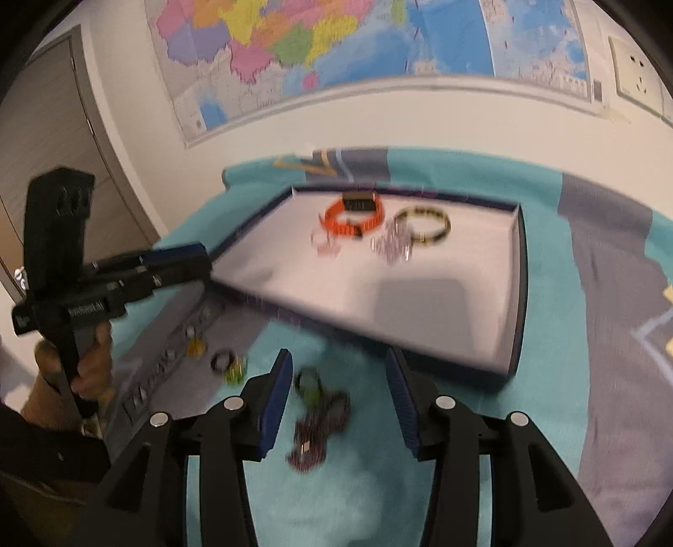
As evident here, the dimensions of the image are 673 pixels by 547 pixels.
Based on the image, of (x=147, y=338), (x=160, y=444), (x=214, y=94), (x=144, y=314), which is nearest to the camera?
(x=160, y=444)

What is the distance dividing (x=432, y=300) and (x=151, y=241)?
4.978 feet

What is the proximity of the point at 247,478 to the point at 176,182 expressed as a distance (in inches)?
40.12

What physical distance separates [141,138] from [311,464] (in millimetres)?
1228

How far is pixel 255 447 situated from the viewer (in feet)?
0.201

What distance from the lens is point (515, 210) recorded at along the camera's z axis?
0.670 feet

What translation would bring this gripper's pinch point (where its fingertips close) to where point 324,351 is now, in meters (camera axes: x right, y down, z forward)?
(-0.010, 0.007, 0.052)

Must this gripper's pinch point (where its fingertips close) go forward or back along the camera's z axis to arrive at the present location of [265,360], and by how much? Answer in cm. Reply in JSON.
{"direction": "forward", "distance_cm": 5.9}

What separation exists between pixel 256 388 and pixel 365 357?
9.6 centimetres

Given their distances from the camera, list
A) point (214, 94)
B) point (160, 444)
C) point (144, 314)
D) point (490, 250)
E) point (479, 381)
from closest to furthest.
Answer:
point (160, 444) → point (479, 381) → point (490, 250) → point (144, 314) → point (214, 94)

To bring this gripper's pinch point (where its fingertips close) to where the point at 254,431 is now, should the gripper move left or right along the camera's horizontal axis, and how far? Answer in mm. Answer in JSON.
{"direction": "left", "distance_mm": 26}

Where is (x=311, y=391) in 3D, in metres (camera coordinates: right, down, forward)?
(-0.017, 0.064, 0.156)

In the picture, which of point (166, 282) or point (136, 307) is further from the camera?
point (136, 307)

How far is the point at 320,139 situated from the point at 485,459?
18.78 inches

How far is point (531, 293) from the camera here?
0.165m

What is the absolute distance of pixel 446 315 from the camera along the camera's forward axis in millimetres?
175

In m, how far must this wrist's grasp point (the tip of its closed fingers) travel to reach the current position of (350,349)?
0.046

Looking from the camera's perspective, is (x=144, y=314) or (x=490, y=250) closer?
(x=490, y=250)

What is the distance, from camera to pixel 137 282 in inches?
4.72

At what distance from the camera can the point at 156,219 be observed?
1.144 m

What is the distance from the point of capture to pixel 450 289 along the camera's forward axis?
0.625 feet

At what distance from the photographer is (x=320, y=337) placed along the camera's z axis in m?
0.186

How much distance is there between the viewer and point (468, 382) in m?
0.127

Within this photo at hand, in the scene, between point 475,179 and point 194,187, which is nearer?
point 475,179

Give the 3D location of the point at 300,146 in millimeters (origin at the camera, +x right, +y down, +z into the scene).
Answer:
(-69, -271, 426)

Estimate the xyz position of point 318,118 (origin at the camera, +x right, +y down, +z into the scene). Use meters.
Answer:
(-0.033, -0.293, 0.365)

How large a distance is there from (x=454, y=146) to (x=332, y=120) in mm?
199
